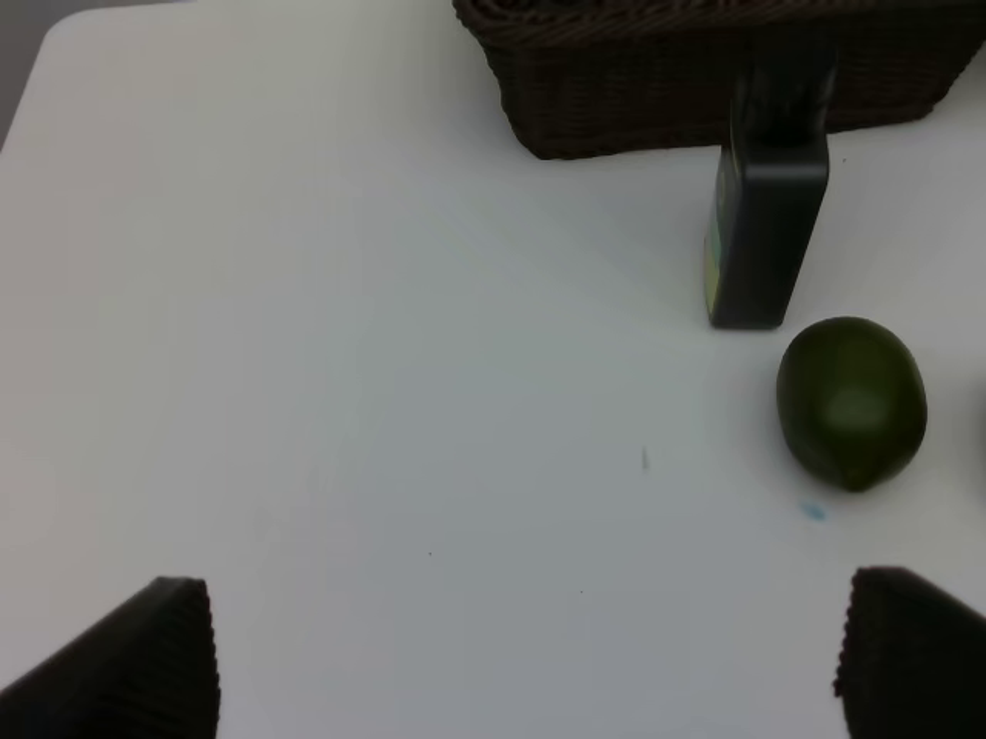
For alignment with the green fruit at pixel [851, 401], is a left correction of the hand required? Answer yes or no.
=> No.
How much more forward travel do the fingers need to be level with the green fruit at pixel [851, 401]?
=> Approx. 23.2 centimetres.
